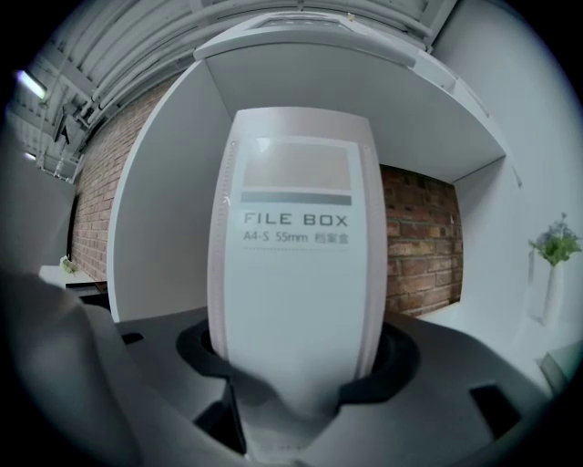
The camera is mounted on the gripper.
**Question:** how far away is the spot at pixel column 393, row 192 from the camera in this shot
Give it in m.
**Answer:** 0.377 meters

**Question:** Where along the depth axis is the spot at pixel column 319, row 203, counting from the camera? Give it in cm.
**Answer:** 5.9 centimeters

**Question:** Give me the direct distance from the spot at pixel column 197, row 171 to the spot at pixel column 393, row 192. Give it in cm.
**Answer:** 50.3 centimeters

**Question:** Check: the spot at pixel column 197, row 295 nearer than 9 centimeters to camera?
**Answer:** No

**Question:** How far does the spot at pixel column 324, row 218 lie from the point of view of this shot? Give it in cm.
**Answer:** 5.9 centimeters

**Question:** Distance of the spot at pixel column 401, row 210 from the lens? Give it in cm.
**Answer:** 37.1 centimeters

